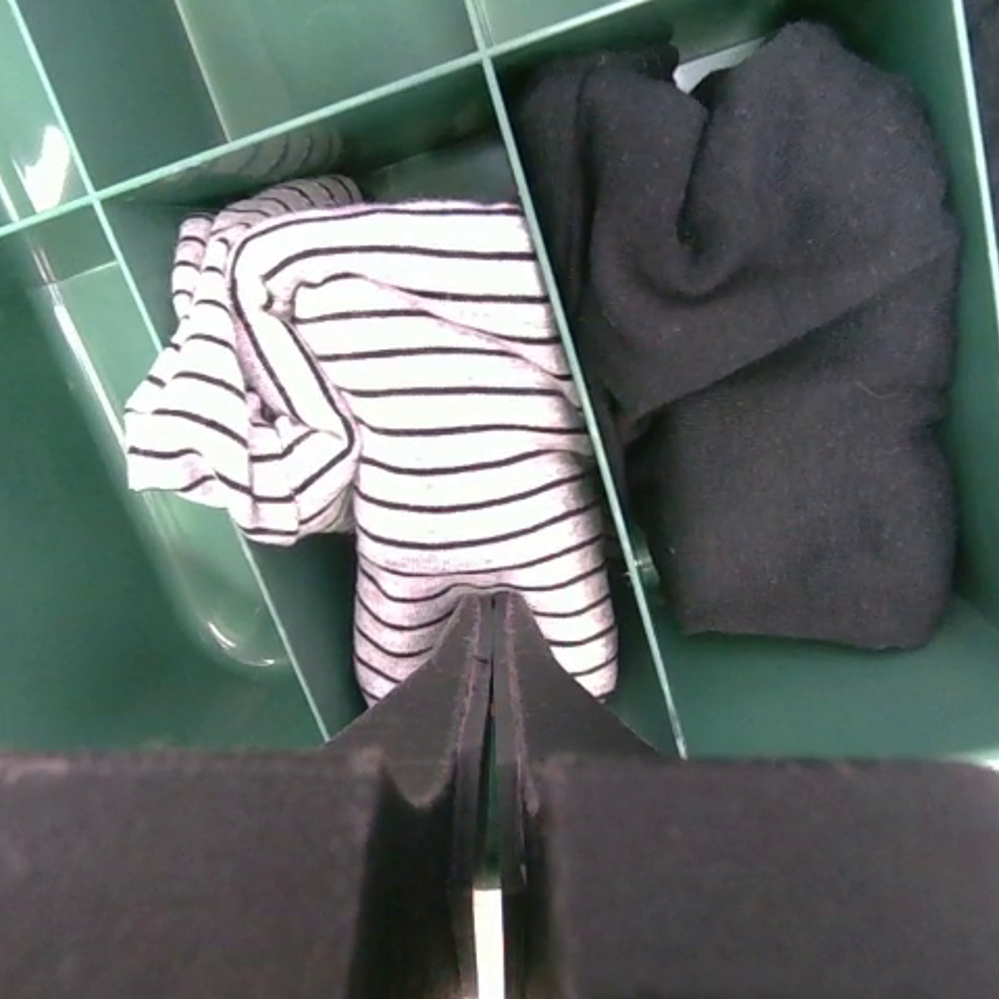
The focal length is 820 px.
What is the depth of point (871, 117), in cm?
11.9
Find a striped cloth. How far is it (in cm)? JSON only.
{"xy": [365, 365], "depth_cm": 12.9}
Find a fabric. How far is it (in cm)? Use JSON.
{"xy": [748, 229], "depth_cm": 11.9}
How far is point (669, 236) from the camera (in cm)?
12.2
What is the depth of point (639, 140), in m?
0.120
